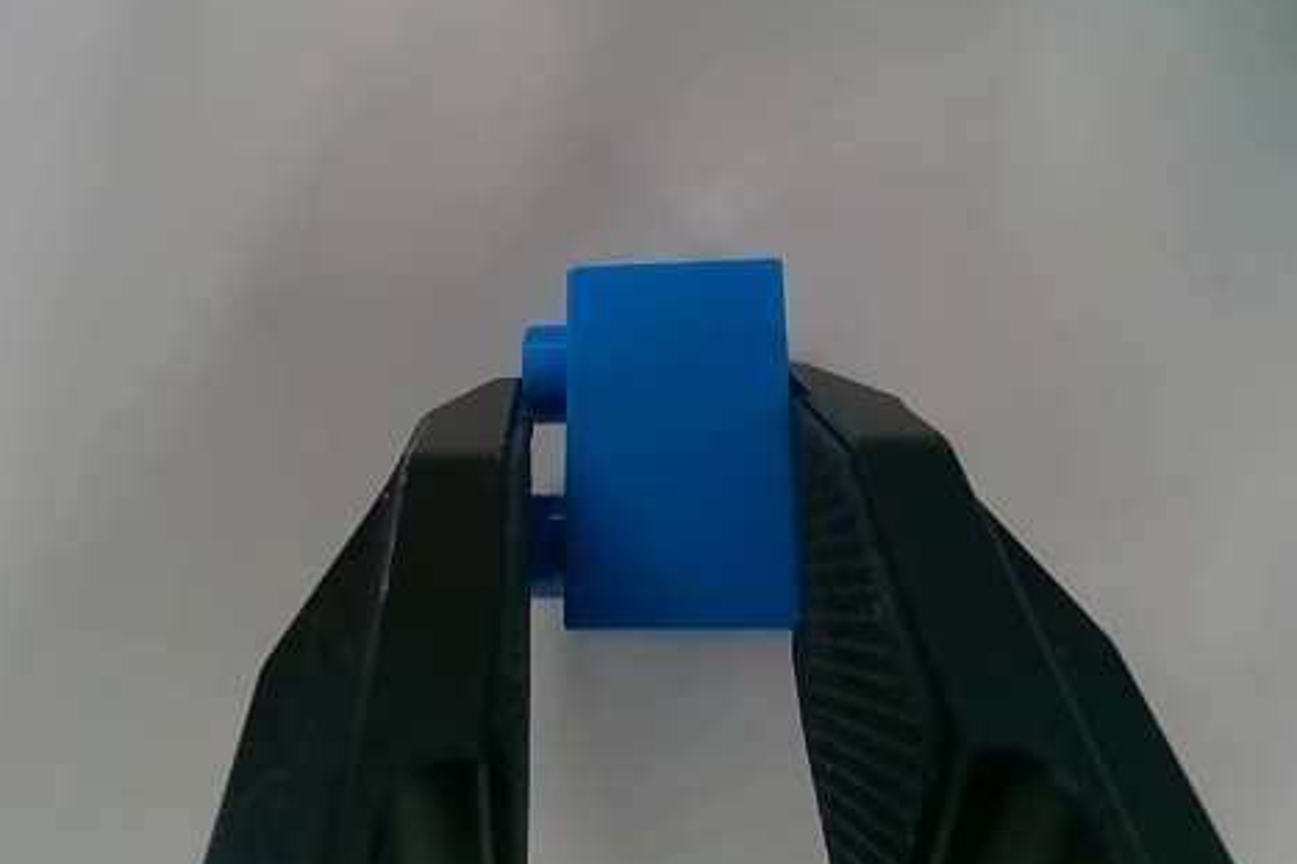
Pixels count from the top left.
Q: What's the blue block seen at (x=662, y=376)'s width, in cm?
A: 1.8
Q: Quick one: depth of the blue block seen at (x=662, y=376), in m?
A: 0.091
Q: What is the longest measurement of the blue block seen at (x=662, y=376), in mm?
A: 31
